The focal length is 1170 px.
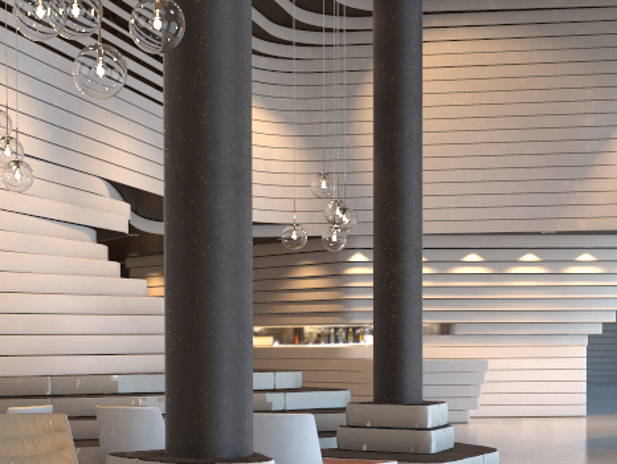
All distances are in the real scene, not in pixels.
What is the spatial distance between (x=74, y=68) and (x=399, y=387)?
581 cm

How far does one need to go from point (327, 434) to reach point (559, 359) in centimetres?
898

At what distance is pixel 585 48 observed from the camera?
17289mm

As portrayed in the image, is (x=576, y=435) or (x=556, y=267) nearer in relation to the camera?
(x=576, y=435)

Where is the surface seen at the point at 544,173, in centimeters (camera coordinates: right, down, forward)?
(326, -78, 1710)

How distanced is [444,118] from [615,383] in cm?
1704

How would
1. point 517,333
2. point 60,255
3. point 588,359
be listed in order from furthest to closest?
point 588,359, point 517,333, point 60,255

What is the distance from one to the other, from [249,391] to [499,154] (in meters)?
12.7

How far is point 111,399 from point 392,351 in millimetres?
2456

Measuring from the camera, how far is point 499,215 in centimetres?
1706

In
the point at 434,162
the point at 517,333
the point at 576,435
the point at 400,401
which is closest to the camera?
the point at 400,401

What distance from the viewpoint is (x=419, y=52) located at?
9.29 meters

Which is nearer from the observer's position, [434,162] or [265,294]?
[434,162]

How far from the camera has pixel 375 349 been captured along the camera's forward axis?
9.13 m

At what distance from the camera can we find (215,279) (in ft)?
15.7

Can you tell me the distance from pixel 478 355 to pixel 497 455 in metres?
9.27

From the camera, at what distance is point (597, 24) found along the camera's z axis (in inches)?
679

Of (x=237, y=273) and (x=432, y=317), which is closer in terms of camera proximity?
(x=237, y=273)

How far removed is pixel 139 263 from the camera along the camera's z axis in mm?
20761

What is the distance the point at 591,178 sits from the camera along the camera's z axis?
17.1 meters

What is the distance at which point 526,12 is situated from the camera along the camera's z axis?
17227mm

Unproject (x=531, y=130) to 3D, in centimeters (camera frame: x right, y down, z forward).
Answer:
(307, -137, 1716)

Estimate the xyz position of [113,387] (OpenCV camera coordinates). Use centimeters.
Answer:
(-168, 134, 993)
